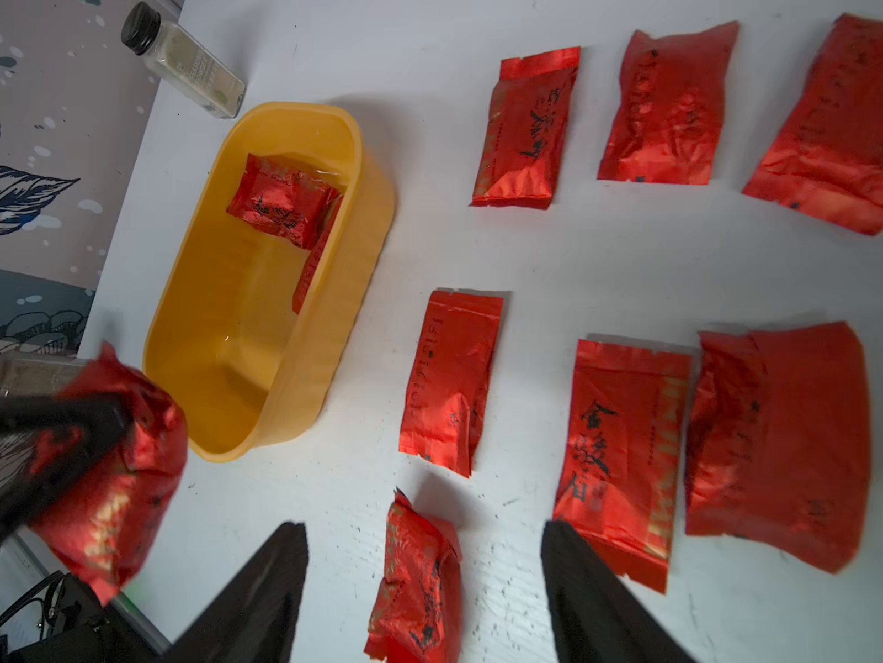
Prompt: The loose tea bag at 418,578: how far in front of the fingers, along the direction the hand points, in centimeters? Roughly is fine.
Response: 7 centimeters

